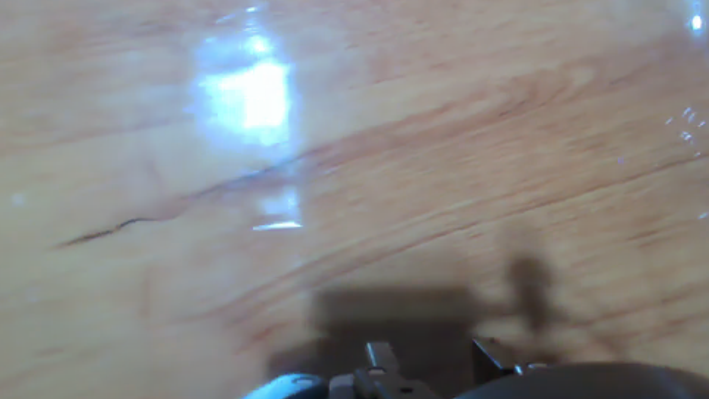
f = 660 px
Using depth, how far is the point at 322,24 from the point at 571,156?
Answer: ~176 mm
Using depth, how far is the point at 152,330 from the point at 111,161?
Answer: ~105 mm
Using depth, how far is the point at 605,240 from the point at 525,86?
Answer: ~110 mm
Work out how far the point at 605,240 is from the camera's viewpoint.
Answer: It's roughly 430 mm from the lens.
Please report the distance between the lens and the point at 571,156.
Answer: The camera is 426 mm from the point at 571,156.
